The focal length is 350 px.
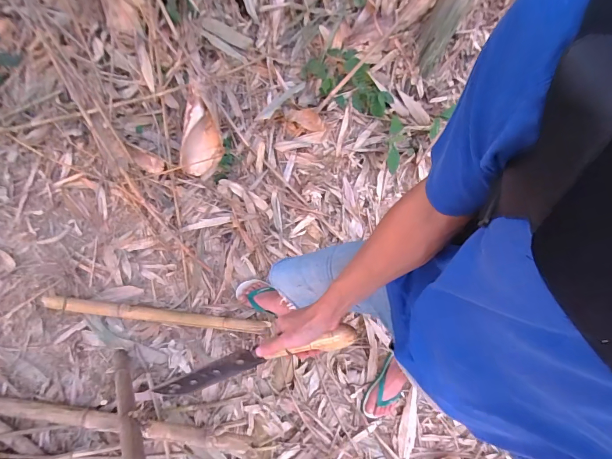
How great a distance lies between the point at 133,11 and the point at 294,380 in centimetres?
154.8

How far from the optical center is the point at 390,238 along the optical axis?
0.468m

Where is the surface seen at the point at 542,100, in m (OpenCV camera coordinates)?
(0.133, -0.073, 0.198)

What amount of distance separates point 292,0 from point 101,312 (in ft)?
4.391

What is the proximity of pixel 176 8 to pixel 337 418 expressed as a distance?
164.4 centimetres

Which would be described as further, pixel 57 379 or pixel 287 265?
pixel 57 379

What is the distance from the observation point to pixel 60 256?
4.429 ft

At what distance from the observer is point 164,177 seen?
1.350 m

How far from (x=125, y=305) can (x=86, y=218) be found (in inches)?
15.99

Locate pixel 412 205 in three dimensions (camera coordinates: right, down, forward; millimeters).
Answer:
(135, -30, 450)

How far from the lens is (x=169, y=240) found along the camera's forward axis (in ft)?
4.462

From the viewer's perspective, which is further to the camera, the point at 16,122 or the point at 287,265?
the point at 16,122

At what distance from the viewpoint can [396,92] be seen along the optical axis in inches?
52.90

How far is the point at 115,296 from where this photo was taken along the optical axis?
4.234ft

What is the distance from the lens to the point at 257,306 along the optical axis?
50.87 inches

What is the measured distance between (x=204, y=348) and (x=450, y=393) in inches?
38.45

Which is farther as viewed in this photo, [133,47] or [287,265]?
[133,47]

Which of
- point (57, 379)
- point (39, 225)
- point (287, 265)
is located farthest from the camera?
point (39, 225)

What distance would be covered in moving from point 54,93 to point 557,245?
1842 millimetres

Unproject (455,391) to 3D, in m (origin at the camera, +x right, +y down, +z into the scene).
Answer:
(0.210, 0.228, 0.496)

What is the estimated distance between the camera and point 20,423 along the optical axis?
3.712 ft

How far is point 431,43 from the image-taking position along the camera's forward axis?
50.91 inches

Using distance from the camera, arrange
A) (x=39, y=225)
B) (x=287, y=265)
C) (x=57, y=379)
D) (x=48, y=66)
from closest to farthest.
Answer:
(x=287, y=265)
(x=57, y=379)
(x=39, y=225)
(x=48, y=66)
